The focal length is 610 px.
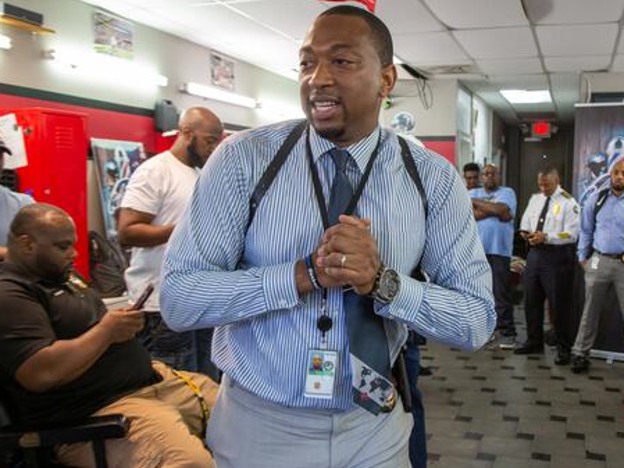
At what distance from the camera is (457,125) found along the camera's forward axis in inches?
321

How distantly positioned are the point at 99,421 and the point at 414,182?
140cm

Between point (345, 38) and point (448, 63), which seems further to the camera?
point (448, 63)

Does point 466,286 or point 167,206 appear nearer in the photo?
point 466,286

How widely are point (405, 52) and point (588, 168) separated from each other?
2204 millimetres

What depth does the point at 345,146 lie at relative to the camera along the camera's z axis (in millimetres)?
1271

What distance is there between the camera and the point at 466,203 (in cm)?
135

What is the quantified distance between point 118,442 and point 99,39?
337 centimetres

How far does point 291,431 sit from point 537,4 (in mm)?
4451

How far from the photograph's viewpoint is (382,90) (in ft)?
4.37

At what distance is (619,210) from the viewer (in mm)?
4717

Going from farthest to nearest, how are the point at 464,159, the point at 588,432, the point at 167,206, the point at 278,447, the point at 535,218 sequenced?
the point at 464,159
the point at 535,218
the point at 588,432
the point at 167,206
the point at 278,447

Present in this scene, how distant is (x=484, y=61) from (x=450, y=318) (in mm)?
6354

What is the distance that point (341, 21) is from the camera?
122 centimetres

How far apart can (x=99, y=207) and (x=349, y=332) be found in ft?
12.5

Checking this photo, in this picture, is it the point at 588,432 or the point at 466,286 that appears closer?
the point at 466,286

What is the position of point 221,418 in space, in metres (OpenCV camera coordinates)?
(-0.18, 0.37, 1.25)

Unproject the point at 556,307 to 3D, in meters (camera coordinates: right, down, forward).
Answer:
(2.12, 0.64, 5.20)

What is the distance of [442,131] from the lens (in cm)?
809

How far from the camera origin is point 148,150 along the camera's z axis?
5165 mm

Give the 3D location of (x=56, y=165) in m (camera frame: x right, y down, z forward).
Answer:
(-1.48, -0.39, 3.63)

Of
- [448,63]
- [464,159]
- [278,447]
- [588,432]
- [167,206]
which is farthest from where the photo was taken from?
[464,159]

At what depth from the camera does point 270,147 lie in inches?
49.6
